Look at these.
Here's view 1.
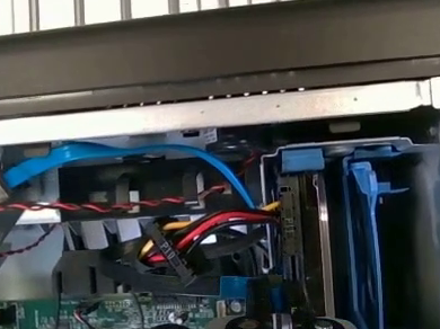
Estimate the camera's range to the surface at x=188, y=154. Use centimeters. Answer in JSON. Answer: {"estimate_cm": 23.3}
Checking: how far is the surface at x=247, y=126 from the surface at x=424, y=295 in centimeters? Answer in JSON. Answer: {"estimate_cm": 11.9}
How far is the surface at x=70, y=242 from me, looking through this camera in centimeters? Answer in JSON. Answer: {"estimate_cm": 25.4}
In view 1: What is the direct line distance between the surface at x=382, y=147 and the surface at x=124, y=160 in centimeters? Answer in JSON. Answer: {"estimate_cm": 13.0}
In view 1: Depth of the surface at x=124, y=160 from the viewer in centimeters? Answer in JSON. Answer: {"estimate_cm": 23.7}
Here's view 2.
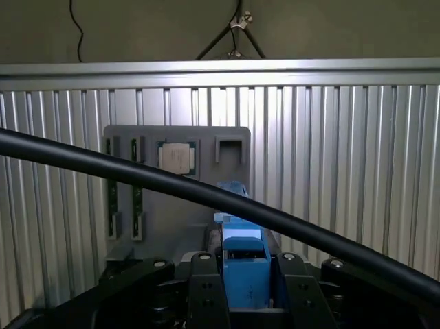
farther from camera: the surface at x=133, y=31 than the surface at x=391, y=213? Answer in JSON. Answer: {"estimate": true}
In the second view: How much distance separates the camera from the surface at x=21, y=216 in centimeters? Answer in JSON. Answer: {"estimate_cm": 40.3}
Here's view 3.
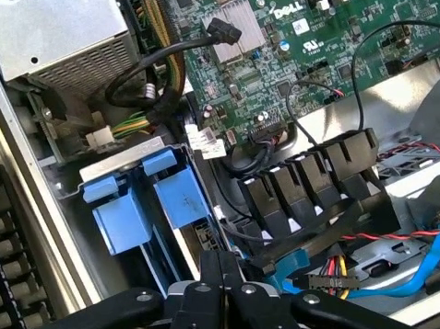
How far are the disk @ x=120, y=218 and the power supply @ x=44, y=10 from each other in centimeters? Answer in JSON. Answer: {"estimate_cm": 10.5}
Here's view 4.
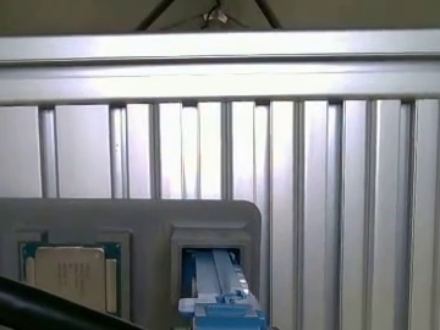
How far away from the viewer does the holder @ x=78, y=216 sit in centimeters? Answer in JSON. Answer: {"estimate_cm": 25.9}
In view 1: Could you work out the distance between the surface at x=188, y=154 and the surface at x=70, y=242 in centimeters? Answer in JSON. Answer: {"estimate_cm": 8.7}
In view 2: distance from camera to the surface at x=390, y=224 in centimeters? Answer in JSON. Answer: {"estimate_cm": 39.7}
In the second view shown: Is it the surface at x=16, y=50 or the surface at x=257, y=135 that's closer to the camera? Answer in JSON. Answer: {"estimate": "surface at x=257, y=135"}
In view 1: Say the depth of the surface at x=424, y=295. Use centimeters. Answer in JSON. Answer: {"estimate_cm": 20.1}
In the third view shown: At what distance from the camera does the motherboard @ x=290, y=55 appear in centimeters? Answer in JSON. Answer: {"estimate_cm": 33.2}
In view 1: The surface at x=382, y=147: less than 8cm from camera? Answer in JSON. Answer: {"estimate": false}
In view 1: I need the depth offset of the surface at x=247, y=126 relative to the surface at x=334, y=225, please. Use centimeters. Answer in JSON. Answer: {"estimate_cm": -4.2}
